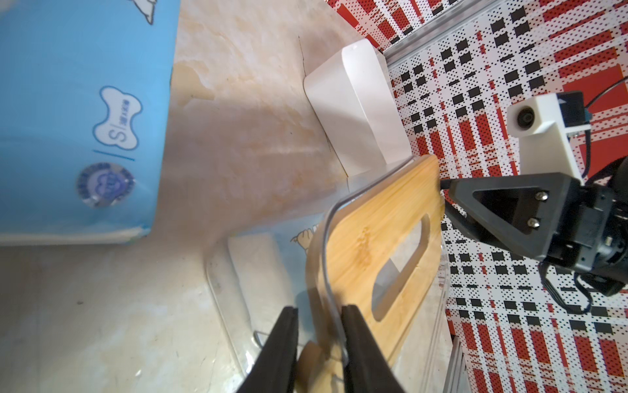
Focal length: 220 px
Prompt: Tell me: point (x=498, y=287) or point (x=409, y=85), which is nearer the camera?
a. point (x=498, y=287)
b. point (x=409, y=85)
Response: a.

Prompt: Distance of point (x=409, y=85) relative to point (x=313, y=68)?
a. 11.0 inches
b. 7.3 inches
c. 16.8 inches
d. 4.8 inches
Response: c.

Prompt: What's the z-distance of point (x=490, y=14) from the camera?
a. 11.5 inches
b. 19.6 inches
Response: b.

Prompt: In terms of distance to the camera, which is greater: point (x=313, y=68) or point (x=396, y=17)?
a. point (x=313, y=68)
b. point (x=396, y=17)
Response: b.

